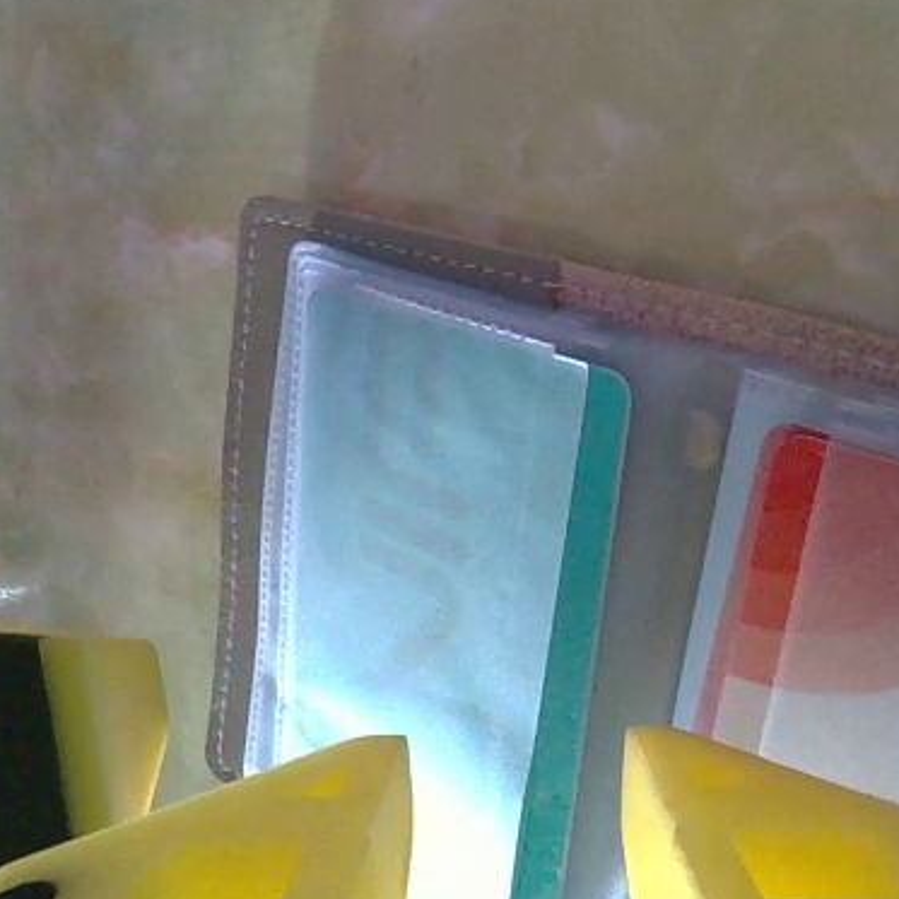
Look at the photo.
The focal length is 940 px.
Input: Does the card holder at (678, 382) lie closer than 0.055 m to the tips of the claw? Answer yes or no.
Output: yes
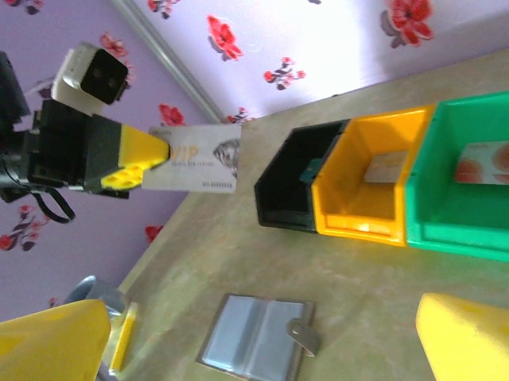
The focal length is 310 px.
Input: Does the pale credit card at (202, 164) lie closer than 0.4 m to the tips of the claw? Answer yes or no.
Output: yes
